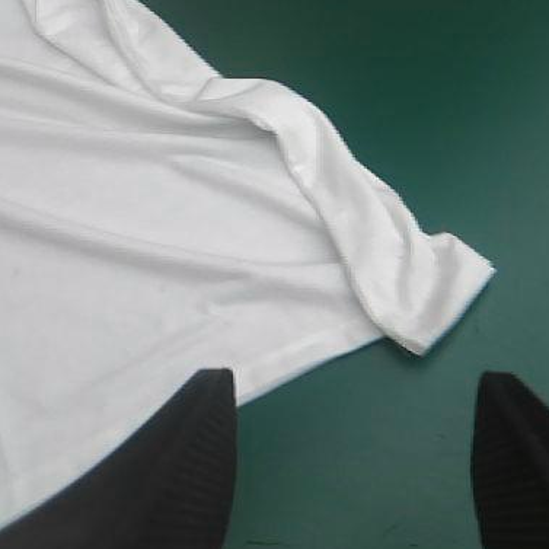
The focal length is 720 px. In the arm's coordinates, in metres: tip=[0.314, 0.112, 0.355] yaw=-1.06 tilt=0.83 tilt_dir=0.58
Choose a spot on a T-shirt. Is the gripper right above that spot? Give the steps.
T-shirt: at (117, 219)
Spot straight below the gripper: (380, 538)
Gap right in the picture ≈ -0.169 m
Gap up in the picture ≈ 0.187 m
Picture right, in the arm's axes = (cos(yaw), sin(yaw)) = (cos(-1.06), sin(-1.06)) = (0.489, -0.872)
Picture up, in the arm's axes = (-sin(yaw), cos(yaw)) = (0.872, 0.489)
Move = gap right · picture right + gap up · picture up = -0.169 · (0.489, -0.872) + 0.187 · (0.872, 0.489) = (0.080, 0.239) m
New position = tip + move = (0.314, 0.112) + (0.080, 0.239) = (0.394, 0.351) m
Distance to move = √(0.080² + 0.239²) = 0.252 m
Lined up (within 0.02 m)? 0.252 ≥ 0.02, so no
